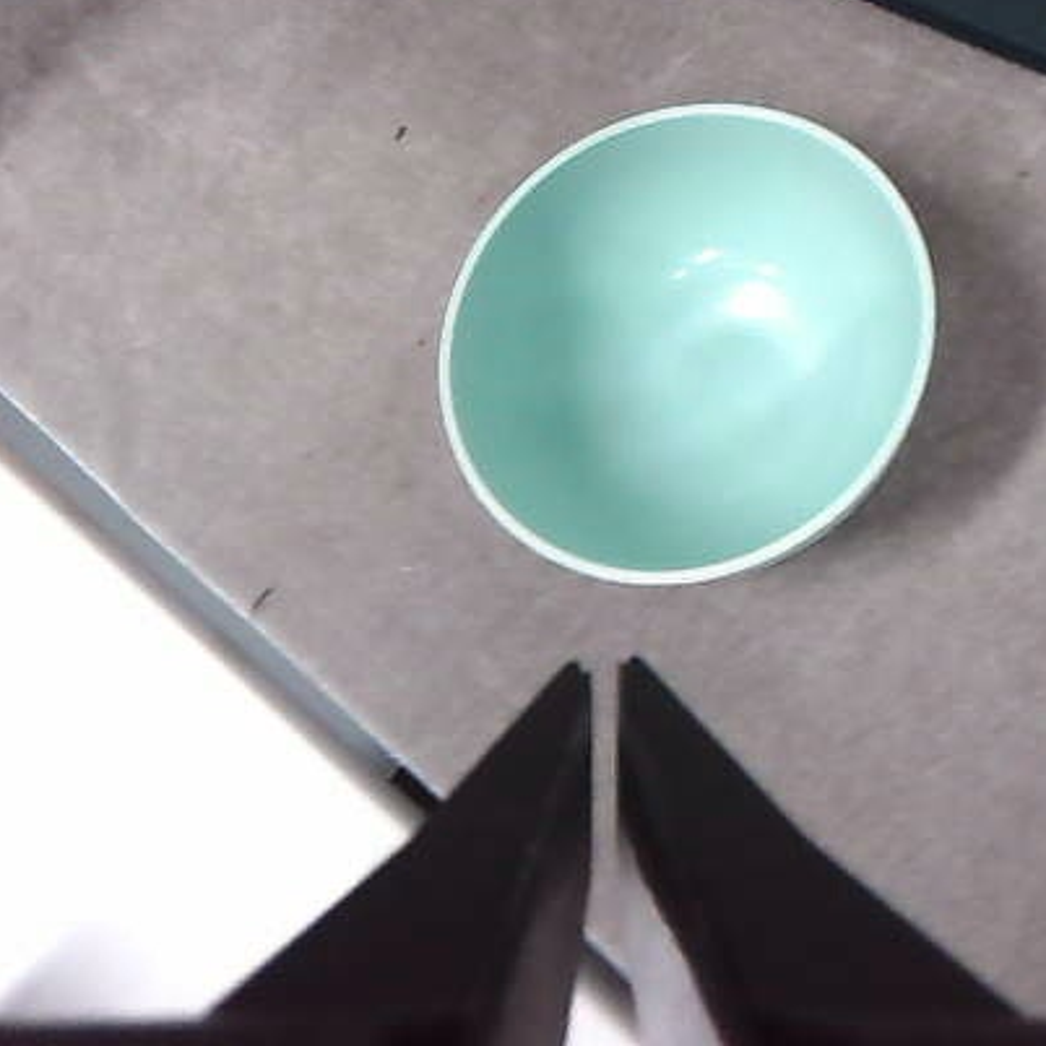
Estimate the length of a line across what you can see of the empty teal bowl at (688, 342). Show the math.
Real size ≈ 12.3 cm
Edge pixels: (441, 344), (932, 344)
Size in pixels = 932 − 441 = 491 px
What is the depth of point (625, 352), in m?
0.33
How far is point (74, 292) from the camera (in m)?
0.42
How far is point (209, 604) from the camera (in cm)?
36.2
